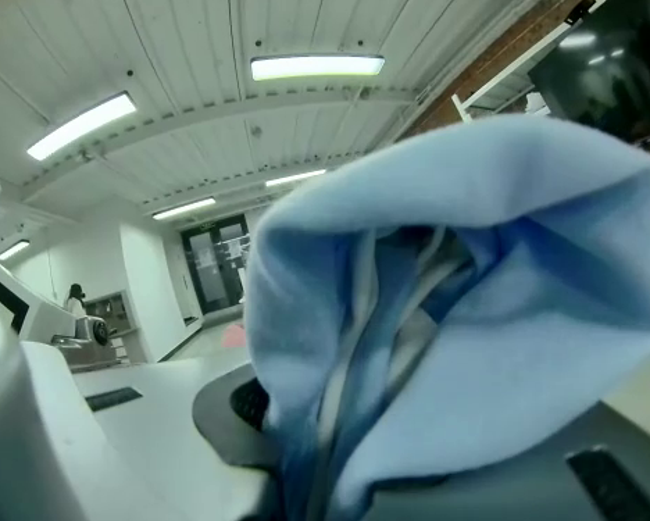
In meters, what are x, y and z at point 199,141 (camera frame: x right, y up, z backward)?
(-1.749, 1.556, -2.379)

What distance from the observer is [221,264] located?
177.47 inches

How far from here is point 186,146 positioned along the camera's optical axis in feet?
7.837

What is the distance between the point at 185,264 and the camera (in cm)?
449.4

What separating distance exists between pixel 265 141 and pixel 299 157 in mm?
977

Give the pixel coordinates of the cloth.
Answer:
[457,325]

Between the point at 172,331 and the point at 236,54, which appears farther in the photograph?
the point at 172,331

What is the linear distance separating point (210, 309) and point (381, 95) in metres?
5.211

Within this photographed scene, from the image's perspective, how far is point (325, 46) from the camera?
1424 millimetres

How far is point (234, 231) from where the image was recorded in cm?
453.8

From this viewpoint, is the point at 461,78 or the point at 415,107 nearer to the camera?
the point at 461,78

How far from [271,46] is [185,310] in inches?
202.96

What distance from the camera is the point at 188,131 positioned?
2114mm

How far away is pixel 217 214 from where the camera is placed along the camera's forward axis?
439.8 cm

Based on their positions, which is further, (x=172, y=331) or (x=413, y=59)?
(x=172, y=331)

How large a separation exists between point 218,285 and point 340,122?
410.5 cm

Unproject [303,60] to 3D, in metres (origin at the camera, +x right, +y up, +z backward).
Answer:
(-0.215, 1.580, -1.244)

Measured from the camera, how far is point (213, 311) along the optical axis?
14.794 ft
